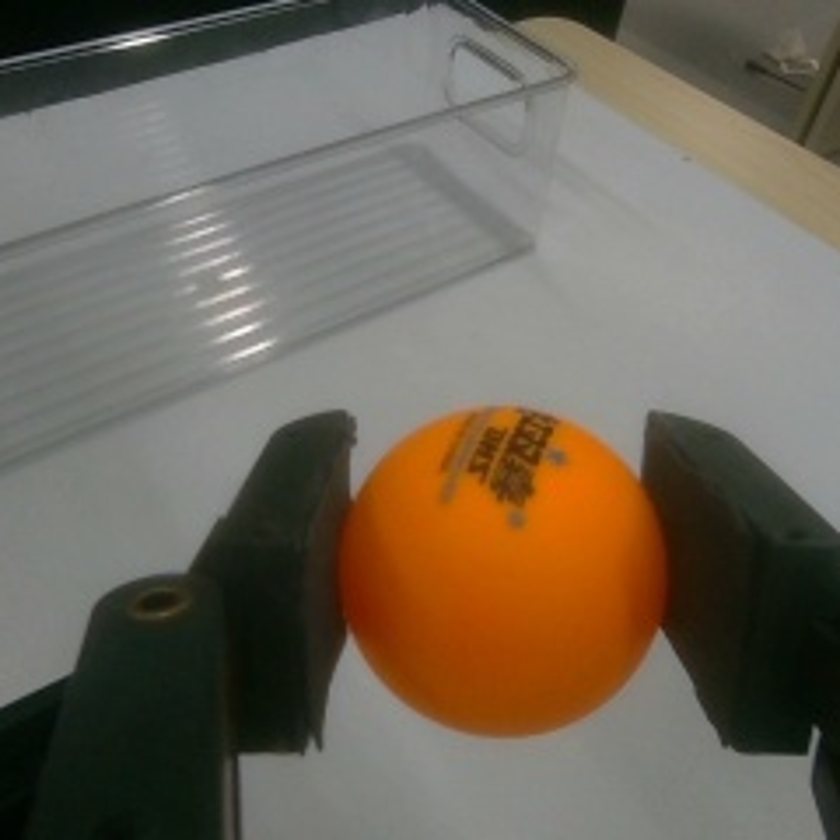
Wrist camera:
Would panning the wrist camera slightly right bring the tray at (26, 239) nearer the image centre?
No.
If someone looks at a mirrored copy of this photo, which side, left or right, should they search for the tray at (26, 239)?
Right.
